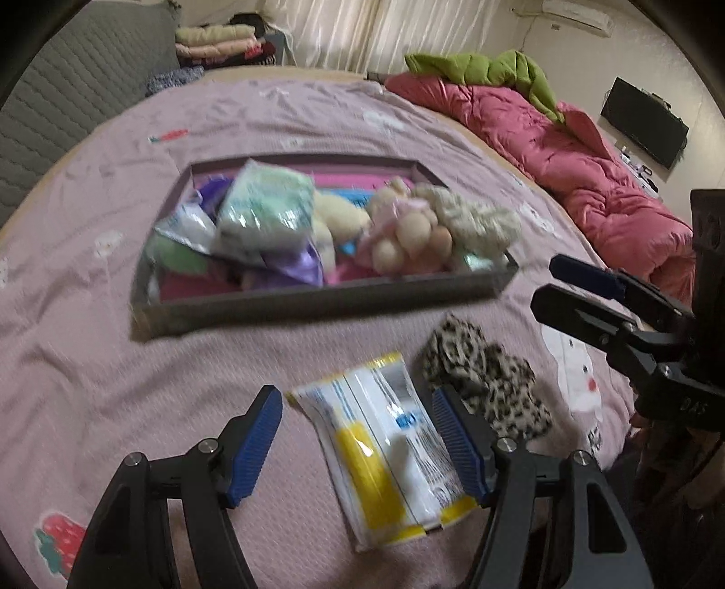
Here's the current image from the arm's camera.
Which one is deeper in the image, the spot at pixel (415,334) or the spot at pixel (398,552)?
Answer:
I'd go with the spot at pixel (415,334).
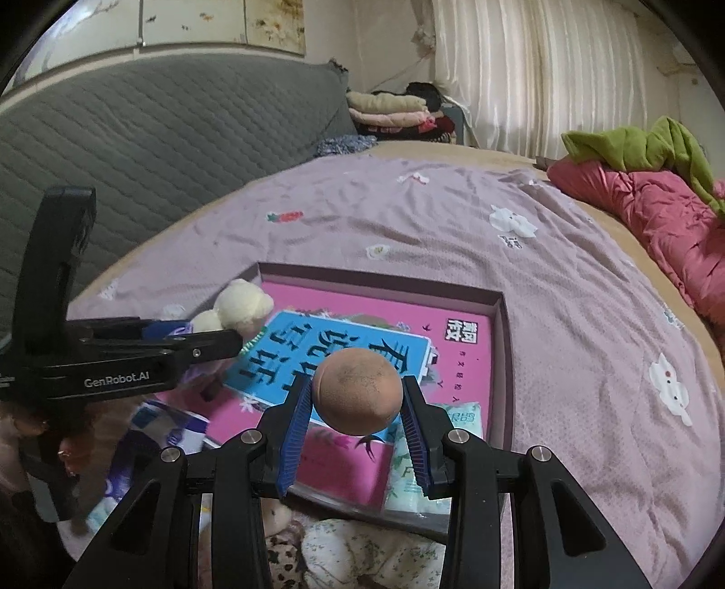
Which one is deeper in the image, the spot at pixel (268,332) or the spot at pixel (538,152)?
Answer:
I'd go with the spot at pixel (538,152).
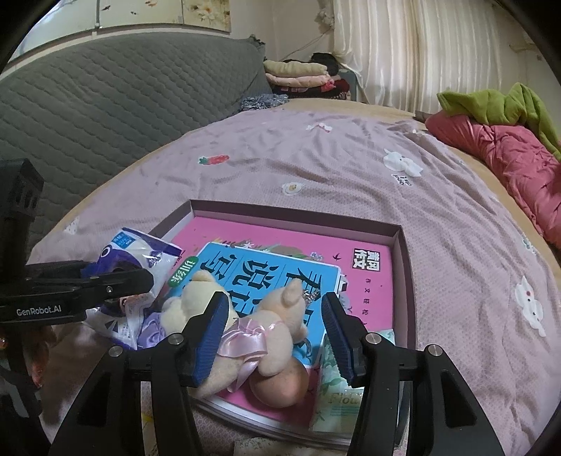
Which one is deeper in the image, the spot at pixel (311,259) or the spot at pixel (289,102)?
Answer:
I'd go with the spot at pixel (289,102).
